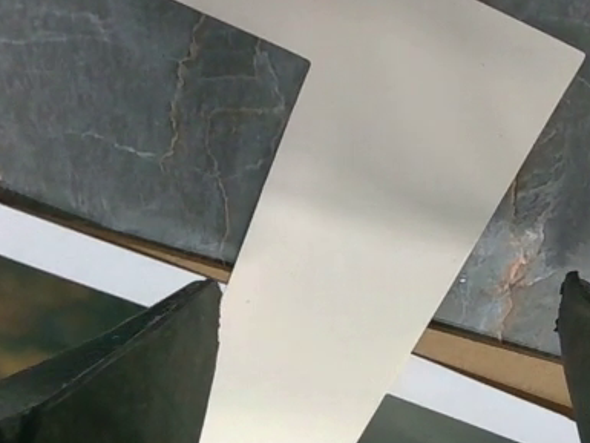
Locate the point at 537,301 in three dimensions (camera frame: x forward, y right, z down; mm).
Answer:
(157, 60, 20)

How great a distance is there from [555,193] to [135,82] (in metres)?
0.096

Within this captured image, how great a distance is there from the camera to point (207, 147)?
0.156 meters

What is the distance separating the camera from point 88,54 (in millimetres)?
151

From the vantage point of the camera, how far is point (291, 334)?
0.178 m

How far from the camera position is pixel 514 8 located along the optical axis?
12.5 cm

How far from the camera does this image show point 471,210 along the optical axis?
5.86 inches

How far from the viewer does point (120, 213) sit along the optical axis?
17.1 cm

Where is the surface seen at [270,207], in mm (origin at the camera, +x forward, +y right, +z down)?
(159, -5, -3)

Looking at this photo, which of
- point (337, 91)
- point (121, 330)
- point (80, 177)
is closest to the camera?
point (121, 330)

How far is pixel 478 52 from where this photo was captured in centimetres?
13.0

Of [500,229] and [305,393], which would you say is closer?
[500,229]

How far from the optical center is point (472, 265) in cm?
15.6

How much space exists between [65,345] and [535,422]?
133 mm

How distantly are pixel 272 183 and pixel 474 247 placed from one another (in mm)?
50

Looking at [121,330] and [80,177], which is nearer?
[121,330]

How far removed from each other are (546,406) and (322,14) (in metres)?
0.118

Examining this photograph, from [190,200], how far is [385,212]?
4.7 centimetres

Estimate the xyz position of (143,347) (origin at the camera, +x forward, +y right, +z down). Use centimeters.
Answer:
(10.7, -2.3, 1.9)

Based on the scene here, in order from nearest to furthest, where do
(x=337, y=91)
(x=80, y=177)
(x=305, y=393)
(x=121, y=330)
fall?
(x=121, y=330) → (x=337, y=91) → (x=80, y=177) → (x=305, y=393)

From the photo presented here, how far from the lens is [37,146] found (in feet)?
0.543

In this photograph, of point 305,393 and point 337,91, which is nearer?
point 337,91
